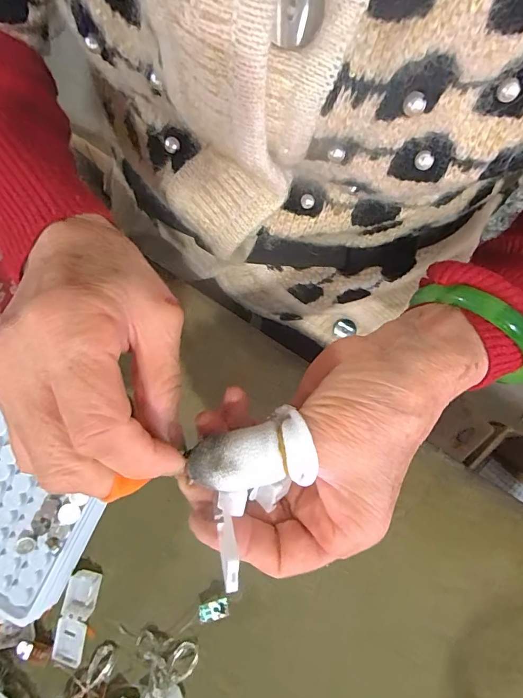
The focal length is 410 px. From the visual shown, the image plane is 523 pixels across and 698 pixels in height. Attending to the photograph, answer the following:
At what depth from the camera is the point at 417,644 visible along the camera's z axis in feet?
0.848

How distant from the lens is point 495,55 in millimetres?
135

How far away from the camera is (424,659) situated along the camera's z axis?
25.8cm

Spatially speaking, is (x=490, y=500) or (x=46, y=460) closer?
(x=46, y=460)

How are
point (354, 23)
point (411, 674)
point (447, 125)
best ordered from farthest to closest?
point (411, 674)
point (447, 125)
point (354, 23)

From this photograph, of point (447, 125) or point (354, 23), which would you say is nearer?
point (354, 23)

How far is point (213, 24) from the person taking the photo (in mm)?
125

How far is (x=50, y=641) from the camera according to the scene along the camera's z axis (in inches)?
10.58

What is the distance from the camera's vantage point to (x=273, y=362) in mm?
292

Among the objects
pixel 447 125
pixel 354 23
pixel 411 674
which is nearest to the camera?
pixel 354 23

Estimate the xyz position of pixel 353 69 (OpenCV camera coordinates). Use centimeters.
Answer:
(3.2, -9.7, 14.2)

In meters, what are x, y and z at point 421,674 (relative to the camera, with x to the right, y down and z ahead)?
(0.101, 0.205, 0.258)

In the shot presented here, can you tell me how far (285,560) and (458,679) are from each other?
181 millimetres

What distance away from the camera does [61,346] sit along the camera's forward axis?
0.439ft

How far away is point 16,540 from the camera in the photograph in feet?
0.829

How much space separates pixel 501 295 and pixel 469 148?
72 millimetres

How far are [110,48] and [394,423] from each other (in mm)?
201

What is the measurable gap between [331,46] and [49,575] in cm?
30.8

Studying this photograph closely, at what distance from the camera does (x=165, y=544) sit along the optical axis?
10.96 inches

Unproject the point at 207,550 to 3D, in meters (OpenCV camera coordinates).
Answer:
(-0.036, 0.135, 0.275)

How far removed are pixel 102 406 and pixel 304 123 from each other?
129 mm

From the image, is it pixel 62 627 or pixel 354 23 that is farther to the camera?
pixel 62 627

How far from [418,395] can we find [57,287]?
0.143 m
